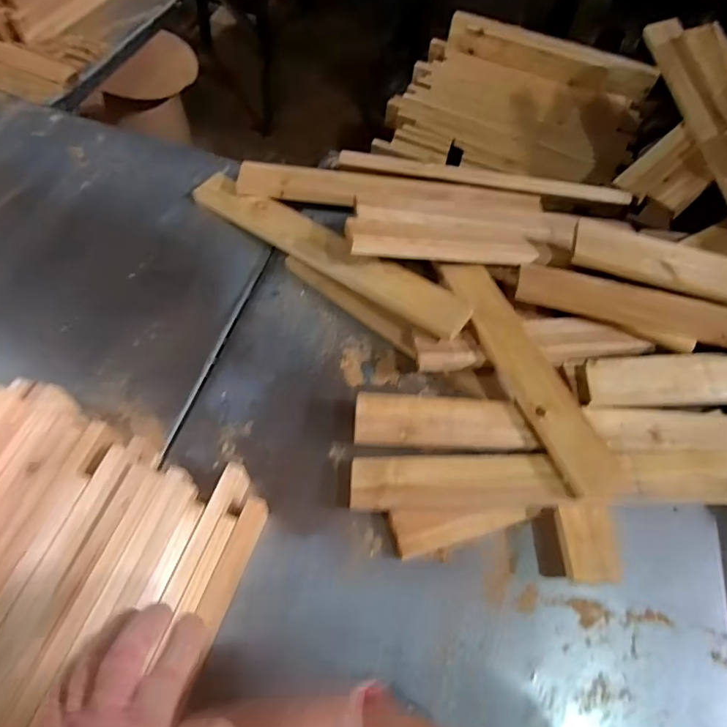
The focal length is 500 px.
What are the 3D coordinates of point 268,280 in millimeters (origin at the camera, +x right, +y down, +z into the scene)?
(-147, -128, 793)

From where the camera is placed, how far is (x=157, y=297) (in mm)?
773

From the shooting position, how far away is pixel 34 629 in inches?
19.39

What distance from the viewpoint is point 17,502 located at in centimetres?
56.2

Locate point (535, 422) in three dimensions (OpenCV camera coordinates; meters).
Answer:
(0.215, 0.073, 0.617)

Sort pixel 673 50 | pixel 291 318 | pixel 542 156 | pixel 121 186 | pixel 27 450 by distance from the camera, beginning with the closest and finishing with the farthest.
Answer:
pixel 27 450, pixel 291 318, pixel 121 186, pixel 673 50, pixel 542 156

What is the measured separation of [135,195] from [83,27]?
544 mm

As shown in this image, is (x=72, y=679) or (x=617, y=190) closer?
(x=72, y=679)

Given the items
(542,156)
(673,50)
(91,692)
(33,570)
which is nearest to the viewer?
(91,692)

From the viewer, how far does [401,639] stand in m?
0.551

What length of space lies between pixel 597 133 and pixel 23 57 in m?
1.273

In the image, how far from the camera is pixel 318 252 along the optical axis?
2.511 feet

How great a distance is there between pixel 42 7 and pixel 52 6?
0.023 m

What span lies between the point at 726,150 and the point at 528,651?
34.54 inches

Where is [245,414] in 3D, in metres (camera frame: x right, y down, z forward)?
(-0.157, 0.068, 0.676)

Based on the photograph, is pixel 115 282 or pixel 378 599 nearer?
pixel 378 599

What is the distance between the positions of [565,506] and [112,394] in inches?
23.57

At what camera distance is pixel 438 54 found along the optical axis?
1342 mm

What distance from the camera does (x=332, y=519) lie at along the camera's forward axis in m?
0.613

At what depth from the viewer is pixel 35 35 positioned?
1.056m

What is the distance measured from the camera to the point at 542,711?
0.527 metres

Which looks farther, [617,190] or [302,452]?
[617,190]

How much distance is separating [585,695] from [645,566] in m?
0.173
